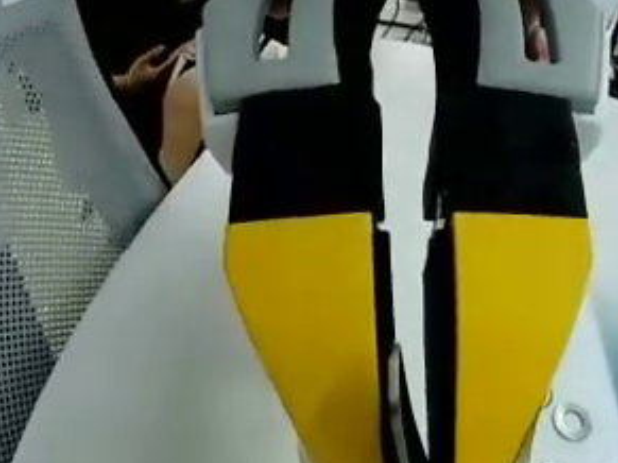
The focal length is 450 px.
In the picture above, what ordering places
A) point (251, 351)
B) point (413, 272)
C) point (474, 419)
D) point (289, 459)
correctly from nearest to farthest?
point (474, 419), point (289, 459), point (251, 351), point (413, 272)

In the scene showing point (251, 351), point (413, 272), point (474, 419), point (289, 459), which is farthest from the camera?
point (413, 272)

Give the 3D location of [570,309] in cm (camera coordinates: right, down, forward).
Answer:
(3.5, 1.0, 5.2)

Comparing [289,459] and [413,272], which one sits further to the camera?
[413,272]

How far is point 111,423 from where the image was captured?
6.15 inches

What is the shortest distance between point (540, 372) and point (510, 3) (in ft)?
0.214

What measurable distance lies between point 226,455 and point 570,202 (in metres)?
0.142

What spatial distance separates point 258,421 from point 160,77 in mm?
820

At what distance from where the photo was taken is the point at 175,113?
76.8 centimetres

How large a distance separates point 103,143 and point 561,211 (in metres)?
0.260

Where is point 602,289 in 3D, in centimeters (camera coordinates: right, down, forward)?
(16.8, 2.9, 21.8)

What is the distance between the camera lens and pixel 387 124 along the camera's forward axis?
1.224 ft

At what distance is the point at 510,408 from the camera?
0.052 meters

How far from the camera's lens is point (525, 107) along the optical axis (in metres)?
0.062

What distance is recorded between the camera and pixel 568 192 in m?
0.056

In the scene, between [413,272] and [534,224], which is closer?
[534,224]

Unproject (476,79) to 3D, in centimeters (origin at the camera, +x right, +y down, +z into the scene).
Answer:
(2.5, -2.5, 6.5)

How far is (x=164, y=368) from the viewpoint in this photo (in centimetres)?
17.8

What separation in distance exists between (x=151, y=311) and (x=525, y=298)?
0.606 ft

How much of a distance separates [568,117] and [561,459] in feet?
0.477

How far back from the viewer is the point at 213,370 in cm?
17.7

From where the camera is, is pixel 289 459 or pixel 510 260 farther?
pixel 289 459

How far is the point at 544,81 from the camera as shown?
6.3cm
